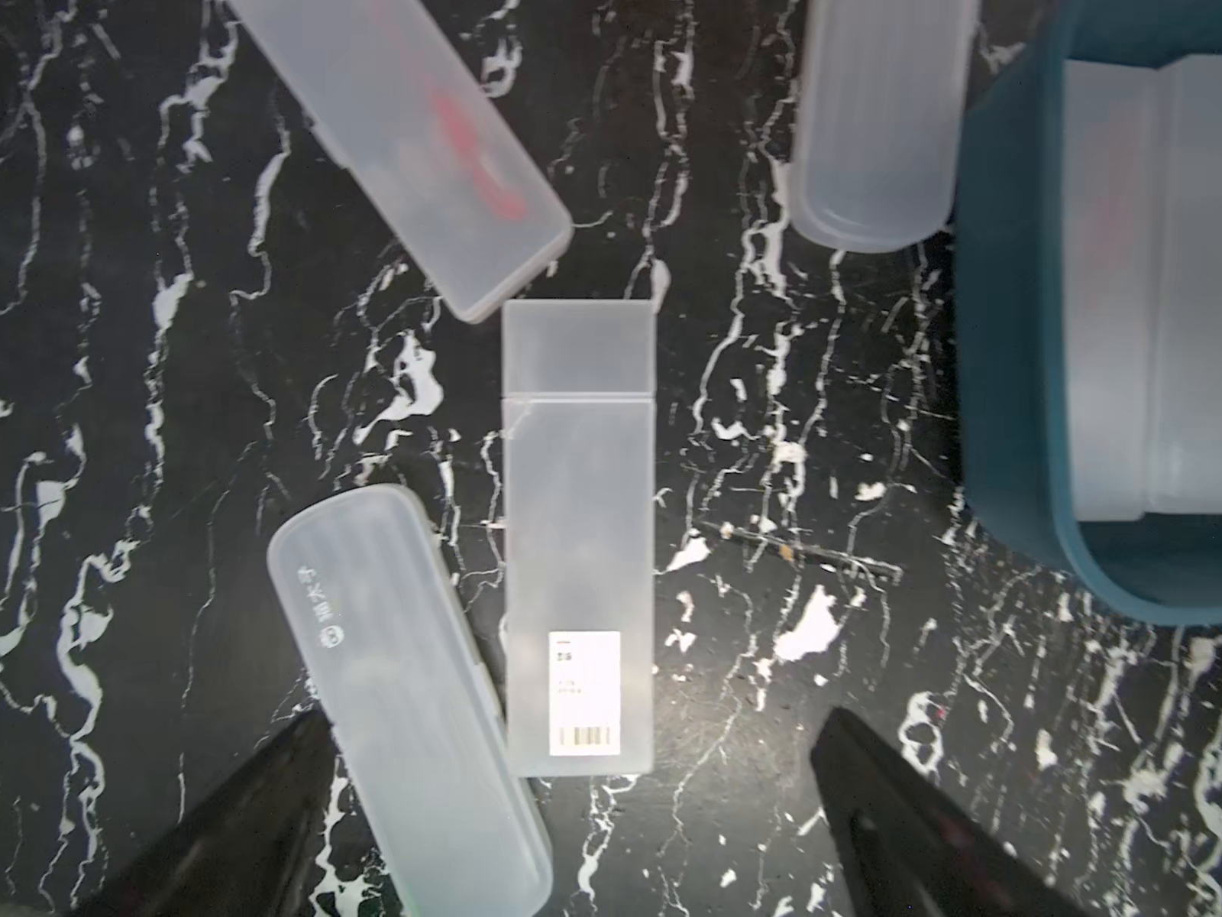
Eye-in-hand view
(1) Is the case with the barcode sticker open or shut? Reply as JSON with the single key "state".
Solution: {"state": "shut"}
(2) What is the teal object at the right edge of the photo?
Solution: It is an open-topped plastic bin or tub.
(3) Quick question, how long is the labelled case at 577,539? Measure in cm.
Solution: 20.8
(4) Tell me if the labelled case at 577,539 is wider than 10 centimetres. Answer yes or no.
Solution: no
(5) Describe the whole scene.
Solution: Several frosted, translucent plastic cases lie on a black surface with white marble-like veins. A teal container on the right holds more pale translucent items. Two dark gripper fingers reach in from the bottom of the view.
